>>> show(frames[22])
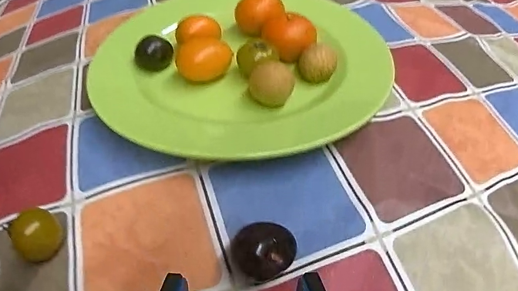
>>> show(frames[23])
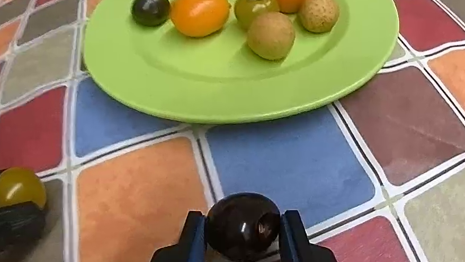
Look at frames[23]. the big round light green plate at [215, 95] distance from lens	16.6 cm.
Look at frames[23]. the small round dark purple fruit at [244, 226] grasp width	2.6 cm.
